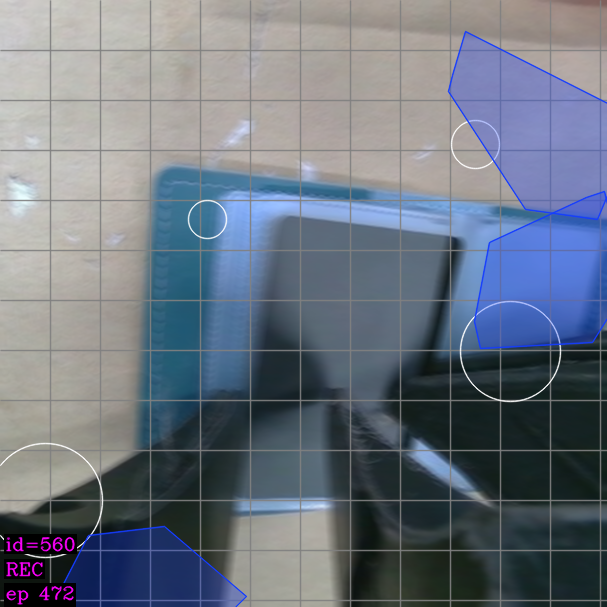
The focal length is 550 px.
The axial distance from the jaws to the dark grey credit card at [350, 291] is 3.1 centimetres.
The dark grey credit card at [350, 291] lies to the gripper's right.
